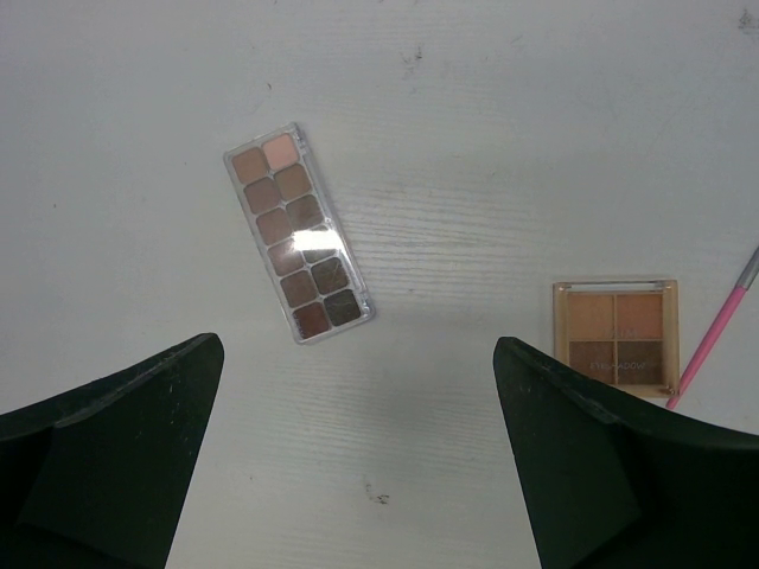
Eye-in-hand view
If a level laser beam moves upward across the image from its bottom, which of the square brown palette at <616, 338> or the long eyeshadow palette at <299, 232> does it cross first?

the square brown palette

If the photo were flipped vertically, which side would the square brown palette at <616, 338> be on, right or left?

right

Compared with the long eyeshadow palette at <299, 232>, does the square brown palette at <616, 338> have more room between it and the photo's bottom edge?

no

Would the NumPy slice img[:, img.shape[1] // 2:] include the square brown palette at <616, 338>?

yes

